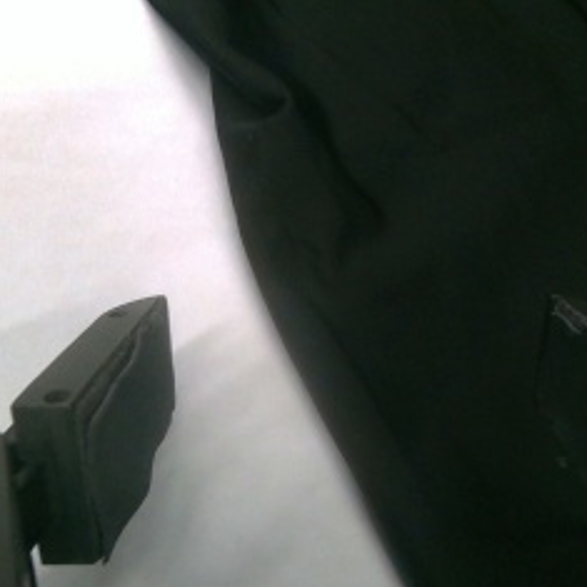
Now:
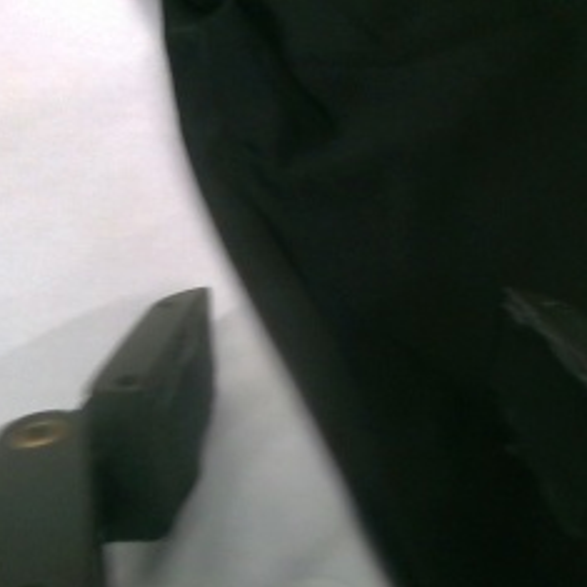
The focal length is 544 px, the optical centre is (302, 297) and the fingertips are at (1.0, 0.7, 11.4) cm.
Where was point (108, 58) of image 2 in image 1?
[162, 149]
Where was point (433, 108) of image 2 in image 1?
[472, 197]
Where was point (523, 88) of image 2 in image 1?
[554, 175]
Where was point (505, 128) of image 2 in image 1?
[539, 216]
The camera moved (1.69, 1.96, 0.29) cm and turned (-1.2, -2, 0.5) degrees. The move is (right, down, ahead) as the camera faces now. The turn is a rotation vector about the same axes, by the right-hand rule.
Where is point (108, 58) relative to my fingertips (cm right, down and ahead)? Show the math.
In image 1: (162, 149)
Lens distortion: small
Without the rotation = (162, 149) rotated by (1.2, 2, -0.5) degrees = (180, 139)
Shift in y = 139 - 58 = 81 px
Pixels from centre = 139 - 297 = -158 px
Depth = (focal length * move down - pixels from centre * move ahead) / shift = (544 * 1.96 - (-158) * 0.29) / 81 = (1066.24 - (-45.82)) / 81 = 1112.06 / 81 = 13.7 cm
Right of the camera = (x - centre x) * depth / focal length = (108 - 302) * 13.7 / 544 = -4.9 cm
Down from the camera = (y - centre y) * depth / focal length = (58 - 297) * 13.7 / 544 = -6.0 cm
From the fingertips = (right, down, depth) - fingertips = (-4.9, -6.0, 13.7) - (1.0, 0.7, 11.4) = (-5.9, -6.7, 2.3) cm
Is that point where the fingertips would close? no
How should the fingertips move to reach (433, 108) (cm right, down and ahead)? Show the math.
In image 1: (472, 197)
Lens distortion: small
Without the rotation = (472, 197) rotated by (1.2, 2, -0.5) degrees = (493, 182)
Shift in y = 182 - 108 = 74 px
Pixels from centre = 182 - 297 = -115 px
Depth = (focal length * move down - pixels from centre * move ahead) / shift = (544 * 1.96 - (-115) * 0.29) / 74 = (1066.24 - (-33.35)) / 74 = 1099.59 / 74 = 14.9 cm
Right of the camera = (x - centre x) * depth / focal length = (433 - 302) * 14.9 / 544 = 3.6 cm
Down from the camera = (y - centre y) * depth / focal length = (108 - 297) * 14.9 / 544 = -5.2 cm
From the fingertips = (right, down, depth) - fingertips = (3.6, -5.2, 14.9) - (1.0, 0.7, 11.4) = (2.6, -5.9, 3.5) cm
Is that point where the fingertips would close? no
